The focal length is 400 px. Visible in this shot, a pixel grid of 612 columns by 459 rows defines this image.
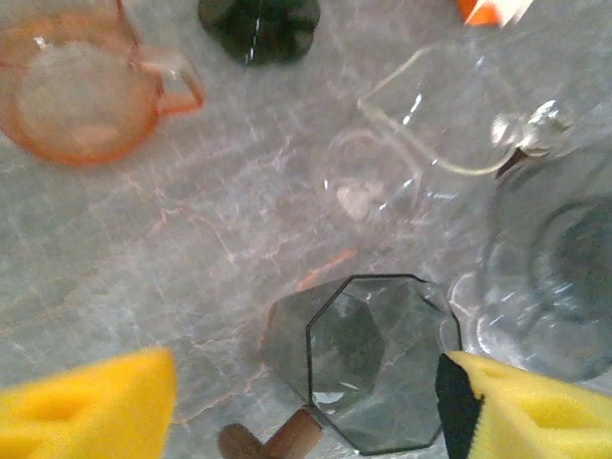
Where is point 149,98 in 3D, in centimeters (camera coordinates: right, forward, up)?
(-11.1, 27.8, 9.4)

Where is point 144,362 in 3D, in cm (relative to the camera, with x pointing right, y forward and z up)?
(-3.5, 8.5, -2.9)

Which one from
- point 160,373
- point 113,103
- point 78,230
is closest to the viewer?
point 160,373

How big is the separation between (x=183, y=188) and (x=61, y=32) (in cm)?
14.2

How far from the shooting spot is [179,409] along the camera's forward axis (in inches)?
9.43

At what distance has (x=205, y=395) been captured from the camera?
245 millimetres

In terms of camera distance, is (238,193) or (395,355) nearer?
(395,355)

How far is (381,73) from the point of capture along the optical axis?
1.105 ft

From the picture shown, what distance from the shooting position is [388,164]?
1.043ft

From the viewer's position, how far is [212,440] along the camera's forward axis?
24.0cm

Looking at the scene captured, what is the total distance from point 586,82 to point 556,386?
441 mm

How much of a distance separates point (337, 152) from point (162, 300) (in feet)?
0.550

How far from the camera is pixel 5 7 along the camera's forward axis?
268mm

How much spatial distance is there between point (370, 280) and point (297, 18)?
0.234 meters

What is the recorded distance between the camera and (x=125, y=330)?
242 mm

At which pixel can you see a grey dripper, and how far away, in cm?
[375, 373], 17.1 cm

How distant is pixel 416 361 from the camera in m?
0.176

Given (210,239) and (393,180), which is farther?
(393,180)
